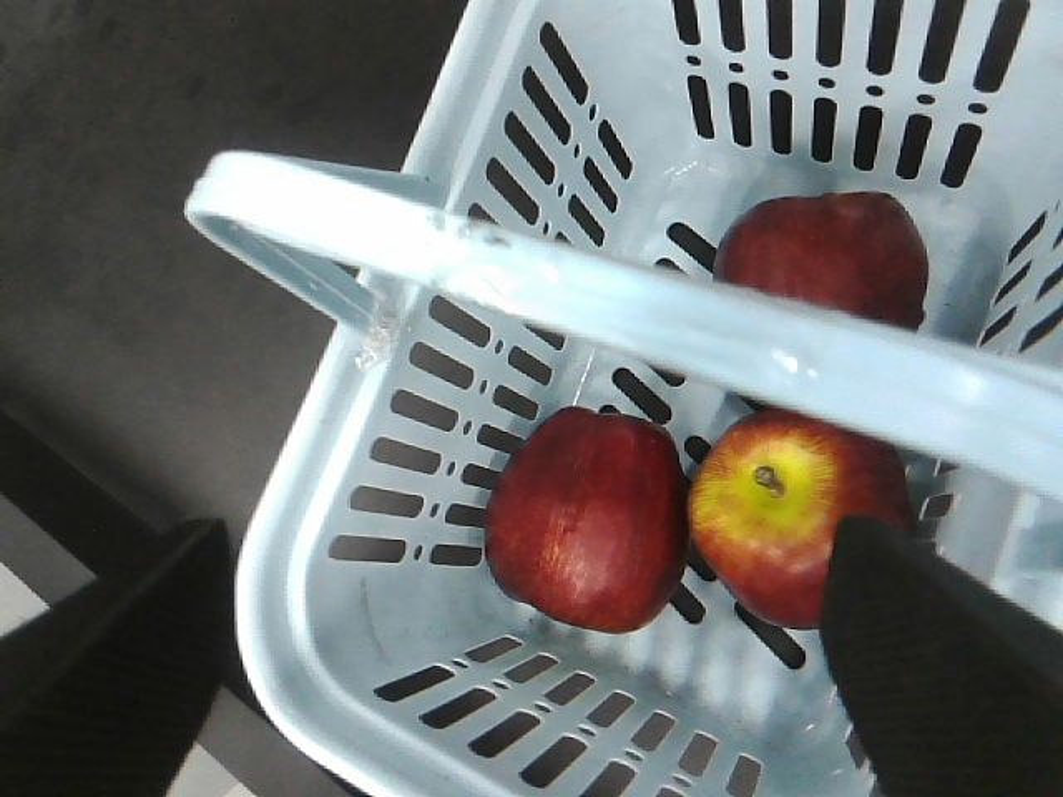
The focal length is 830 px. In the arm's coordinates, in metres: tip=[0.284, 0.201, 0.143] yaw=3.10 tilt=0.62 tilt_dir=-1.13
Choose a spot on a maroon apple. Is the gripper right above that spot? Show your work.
Maroon apple: at (585, 520)
Where the gripper would land: (687, 546)
Gap right in the picture ≈ -0.034 m
Gap up in the picture ≈ 0.010 m
Picture right, in the arm's axes = (cos(yaw), sin(yaw)) = (cos(3.10), sin(3.10)) = (-0.999, 0.042)
Picture up, in the arm's axes = (-sin(yaw), cos(yaw)) = (-0.042, -0.999)
Move = gap right * picture right + gap up * picture up = -0.034 * (-0.999, 0.042) + 0.010 * (-0.042, -0.999) = (0.034, -0.011) m
Target = tip + move = (0.284, 0.201) + (0.034, -0.011) = (0.318, 0.190) m
Distance to move = sqrt(0.034^2 + (-0.011)^2) = 0.036 m
Lined up (within 0.02 m)? 0.036 >= 0.02, so no
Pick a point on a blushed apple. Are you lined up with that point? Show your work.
Blushed apple: at (789, 507)
Where the gripper would land: (687, 546)
Gap right in the picture ≈ 0.036 m
Gap up in the picture ≈ 0.015 m
Picture right, in the arm's axes = (cos(yaw), sin(yaw)) = (cos(3.10), sin(3.10)) = (-0.999, 0.042)
Picture up, in the arm's axes = (-sin(yaw), cos(yaw)) = (-0.042, -0.999)
Move = gap right * picture right + gap up * picture up = 0.036 * (-0.999, 0.042) + 0.015 * (-0.042, -0.999) = (-0.037, -0.013) m
Target = tip + move = (0.284, 0.201) + (-0.037, -0.013) = (0.247, 0.188) m
Distance to move = sqrt((-0.037)^2 + (-0.013)^2) = 0.039 m
Lined up (within 0.02 m)? 0.039 >= 0.02, so no
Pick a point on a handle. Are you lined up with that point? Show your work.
Handle: at (582, 283)
Where the gripper would land: (687, 546)
Gap right in the picture ≈ 0.006 m, after correcting for the viewing angle (in raw pixels, the point is left of the landing spot)
Gap up in the picture ≈ 0.047 m
Picture right, in the arm's axes = (cos(yaw), sin(yaw)) = (cos(3.10), sin(3.10)) = (-0.999, 0.042)
Picture up, in the arm's axes = (-sin(yaw), cos(yaw)) = (-0.042, -0.999)
Move = gap right * picture right + gap up * picture up = 0.006 * (-0.999, 0.042) + 0.047 * (-0.042, -0.999) = (-0.008, -0.047) m
Target = tip + move = (0.284, 0.201) + (-0.008, -0.047) = (0.276, 0.154) m
Distance to move = sqrt((-0.008)^2 + (-0.047)^2) = 0.048 m
Lined up (within 0.02 m)? 0.048 >= 0.02, so no
